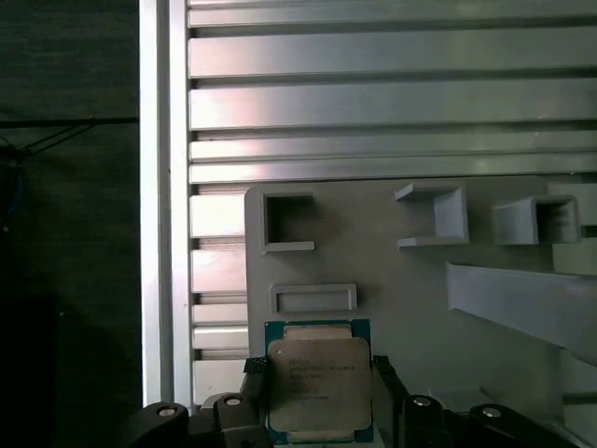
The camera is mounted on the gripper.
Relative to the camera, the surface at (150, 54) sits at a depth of 277 mm.
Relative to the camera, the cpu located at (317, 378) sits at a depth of 153 mm.
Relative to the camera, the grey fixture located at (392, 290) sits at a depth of 261 mm.
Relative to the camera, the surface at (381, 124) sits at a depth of 274 mm.
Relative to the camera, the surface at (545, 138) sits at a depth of 272 mm.
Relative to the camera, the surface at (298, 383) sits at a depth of 152 mm.
